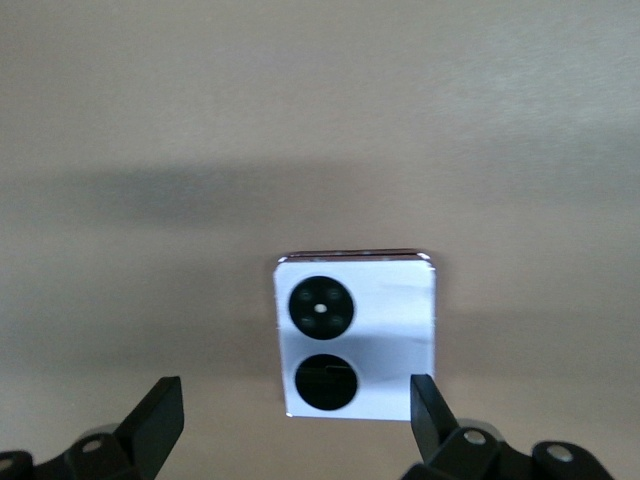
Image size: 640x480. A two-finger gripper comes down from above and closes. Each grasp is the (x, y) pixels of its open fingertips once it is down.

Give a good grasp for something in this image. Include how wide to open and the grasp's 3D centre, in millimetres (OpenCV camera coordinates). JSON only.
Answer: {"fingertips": [[269, 331], [447, 337]], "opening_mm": 90, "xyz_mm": [17, 47, 196]}

